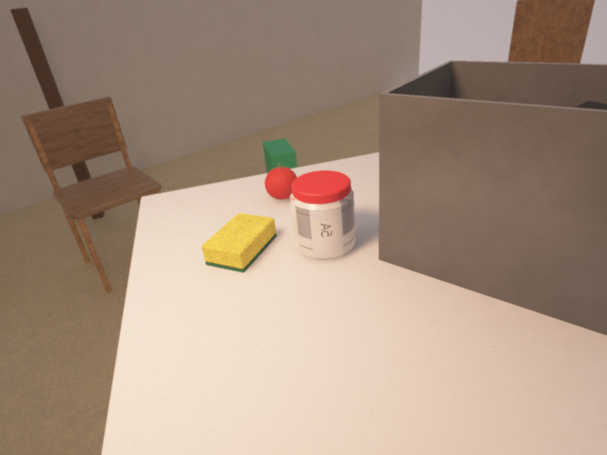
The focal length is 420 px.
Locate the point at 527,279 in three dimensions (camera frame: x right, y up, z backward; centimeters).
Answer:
(23.9, -5.5, -44.3)

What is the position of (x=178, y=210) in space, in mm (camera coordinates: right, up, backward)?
(-224, 31, -748)

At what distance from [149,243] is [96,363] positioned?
4.367ft

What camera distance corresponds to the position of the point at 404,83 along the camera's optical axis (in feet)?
1.590

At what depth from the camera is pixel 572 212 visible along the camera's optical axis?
15.19 inches

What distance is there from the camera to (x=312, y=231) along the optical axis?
54.9cm

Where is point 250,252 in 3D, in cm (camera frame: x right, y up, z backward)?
(-7.2, -3.4, -57.2)

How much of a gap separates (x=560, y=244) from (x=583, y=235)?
0.023m

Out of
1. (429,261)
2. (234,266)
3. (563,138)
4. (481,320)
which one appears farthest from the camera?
(234,266)

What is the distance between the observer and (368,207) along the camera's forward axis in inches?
27.35

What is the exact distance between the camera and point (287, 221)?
0.677 meters

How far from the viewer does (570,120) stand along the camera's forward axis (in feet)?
1.161

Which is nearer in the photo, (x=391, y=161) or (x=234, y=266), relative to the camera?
(x=391, y=161)

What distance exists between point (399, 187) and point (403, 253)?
92mm

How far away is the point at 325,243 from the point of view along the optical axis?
1.821 ft

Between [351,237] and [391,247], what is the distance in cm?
6.0

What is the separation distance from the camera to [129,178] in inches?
87.04

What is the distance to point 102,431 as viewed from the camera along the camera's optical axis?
4.713ft

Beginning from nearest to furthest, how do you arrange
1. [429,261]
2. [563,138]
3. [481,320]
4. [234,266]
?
[563,138]
[481,320]
[429,261]
[234,266]

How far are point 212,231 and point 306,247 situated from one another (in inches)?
7.20

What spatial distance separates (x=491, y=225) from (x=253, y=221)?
12.83 inches

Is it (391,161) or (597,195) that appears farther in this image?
(391,161)
